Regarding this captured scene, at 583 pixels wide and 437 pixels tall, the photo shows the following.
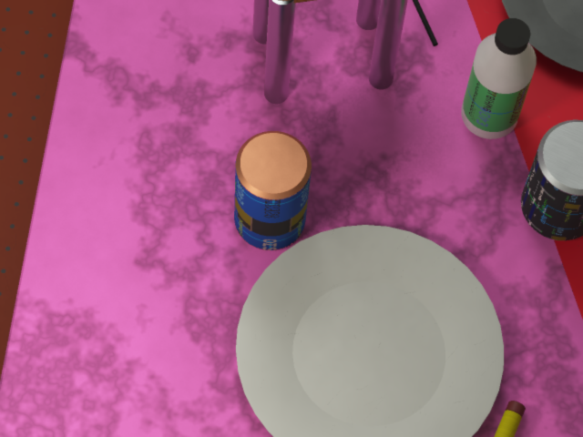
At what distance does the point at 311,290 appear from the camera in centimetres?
173.5

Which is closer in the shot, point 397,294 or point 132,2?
point 397,294

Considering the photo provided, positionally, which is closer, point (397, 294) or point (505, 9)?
point (397, 294)

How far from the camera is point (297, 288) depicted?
1.732 m

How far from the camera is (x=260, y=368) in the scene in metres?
1.698

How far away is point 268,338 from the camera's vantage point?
1.711 m

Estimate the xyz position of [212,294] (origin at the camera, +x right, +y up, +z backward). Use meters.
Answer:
(-0.072, -0.069, -1.738)

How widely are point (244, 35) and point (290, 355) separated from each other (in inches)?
13.01

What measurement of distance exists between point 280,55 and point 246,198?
5.76 inches

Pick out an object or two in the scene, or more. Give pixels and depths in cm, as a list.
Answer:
- can [271,189]: 164.8 cm
- bottle [499,80]: 170.8 cm

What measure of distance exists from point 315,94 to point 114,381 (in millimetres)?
342

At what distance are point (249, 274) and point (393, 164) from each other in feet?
0.579

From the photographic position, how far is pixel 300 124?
1.810 m

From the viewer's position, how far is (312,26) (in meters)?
1.853

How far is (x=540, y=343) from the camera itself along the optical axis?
5.678 ft

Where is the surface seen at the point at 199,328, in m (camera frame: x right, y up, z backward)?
(-0.083, -0.099, -1.724)

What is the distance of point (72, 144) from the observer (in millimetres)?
1793
